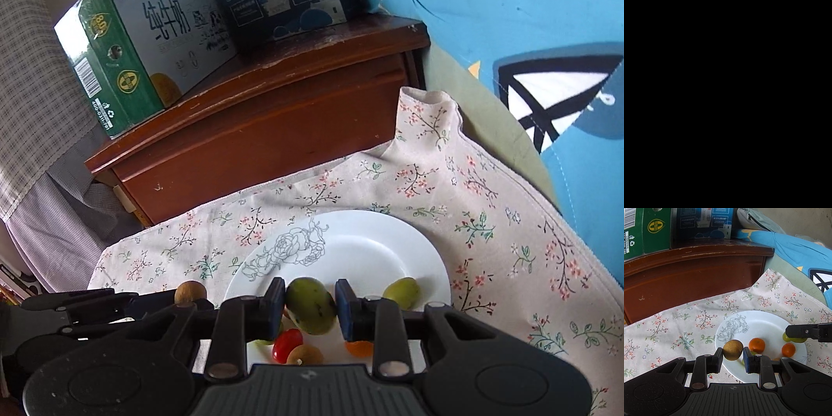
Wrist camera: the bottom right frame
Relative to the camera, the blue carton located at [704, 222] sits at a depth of 35.6 centimetres.
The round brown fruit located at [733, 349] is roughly 2.4 centimetres across.
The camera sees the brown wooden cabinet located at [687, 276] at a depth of 26.5 centimetres.
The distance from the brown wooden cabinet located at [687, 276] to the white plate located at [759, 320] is 20.9 centimetres.
